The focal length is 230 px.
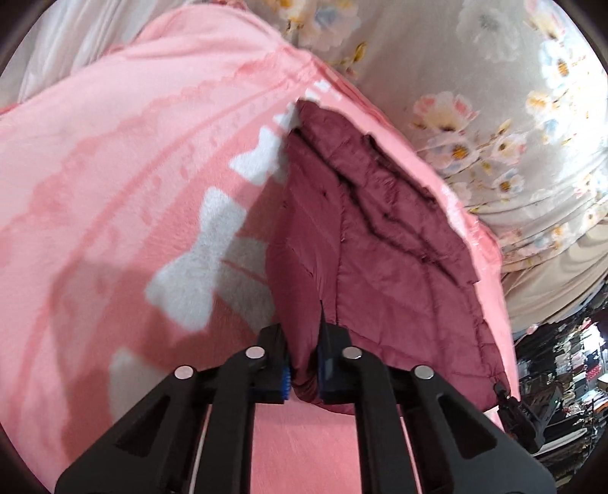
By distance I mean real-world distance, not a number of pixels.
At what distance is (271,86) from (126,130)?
1.106 feet

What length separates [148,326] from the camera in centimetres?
11.1

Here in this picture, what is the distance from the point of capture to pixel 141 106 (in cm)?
18.4

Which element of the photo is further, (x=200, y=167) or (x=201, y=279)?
(x=200, y=167)

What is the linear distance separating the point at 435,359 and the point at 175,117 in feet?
1.335

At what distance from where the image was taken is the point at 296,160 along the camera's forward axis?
0.261 m

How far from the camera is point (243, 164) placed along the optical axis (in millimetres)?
232

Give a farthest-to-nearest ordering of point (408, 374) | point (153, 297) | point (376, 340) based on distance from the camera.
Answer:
point (376, 340) → point (153, 297) → point (408, 374)

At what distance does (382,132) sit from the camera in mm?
599

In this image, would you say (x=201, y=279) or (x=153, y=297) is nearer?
(x=153, y=297)

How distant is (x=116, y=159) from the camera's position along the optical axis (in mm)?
144

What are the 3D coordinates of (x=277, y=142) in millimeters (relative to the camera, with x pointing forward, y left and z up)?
(291, 35, 139)

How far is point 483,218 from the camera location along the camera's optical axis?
2.697 ft

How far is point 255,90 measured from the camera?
1.168ft

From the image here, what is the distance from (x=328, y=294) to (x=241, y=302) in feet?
0.216

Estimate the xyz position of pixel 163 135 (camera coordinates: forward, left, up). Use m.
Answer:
(0.186, 0.142, 0.111)

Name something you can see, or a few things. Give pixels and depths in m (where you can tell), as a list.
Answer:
- pink blanket [114, 171]: 0.139 m
- grey floral sheet [493, 76]
- folded maroon quilted jacket [380, 247]: 0.264 m

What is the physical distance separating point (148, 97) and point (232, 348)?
0.964ft
